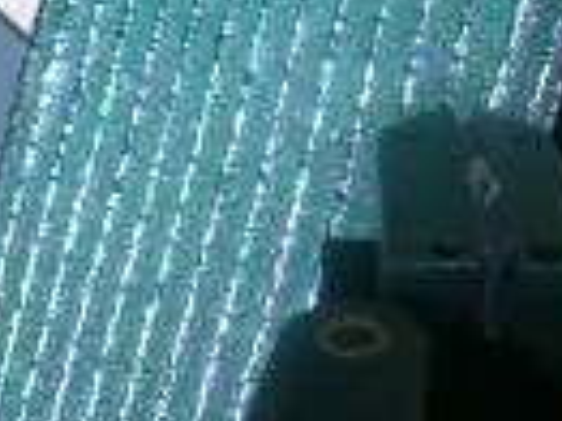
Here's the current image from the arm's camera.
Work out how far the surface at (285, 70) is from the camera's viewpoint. about 12.5 cm
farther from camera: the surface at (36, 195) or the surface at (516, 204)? the surface at (36, 195)
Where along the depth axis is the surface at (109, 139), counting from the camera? about 13.9 cm
